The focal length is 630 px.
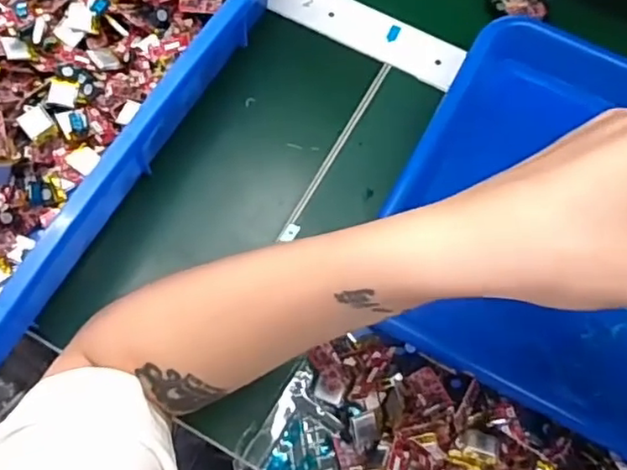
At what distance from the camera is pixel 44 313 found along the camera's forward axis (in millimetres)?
393

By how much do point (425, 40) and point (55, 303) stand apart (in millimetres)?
323

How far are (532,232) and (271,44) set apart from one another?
0.31 m

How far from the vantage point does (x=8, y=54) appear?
16.11 inches

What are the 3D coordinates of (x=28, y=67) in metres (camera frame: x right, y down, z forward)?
(-0.195, -0.113, 0.424)

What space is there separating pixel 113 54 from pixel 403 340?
0.28 metres

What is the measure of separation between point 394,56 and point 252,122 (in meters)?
0.12

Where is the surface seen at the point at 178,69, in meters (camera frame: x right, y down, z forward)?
(-0.086, -0.104, 0.395)

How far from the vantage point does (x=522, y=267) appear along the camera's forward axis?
8.49 inches

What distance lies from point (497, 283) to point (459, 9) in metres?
0.34

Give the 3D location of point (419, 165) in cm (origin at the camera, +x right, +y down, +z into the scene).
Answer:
(6.6, -4.3, 40.0)

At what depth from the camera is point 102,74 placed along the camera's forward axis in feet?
1.39

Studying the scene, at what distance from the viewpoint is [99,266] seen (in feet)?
1.37

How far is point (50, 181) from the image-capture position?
406 mm

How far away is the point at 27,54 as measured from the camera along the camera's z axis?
413 mm

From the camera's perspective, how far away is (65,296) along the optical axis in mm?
404

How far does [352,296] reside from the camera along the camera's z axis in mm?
243
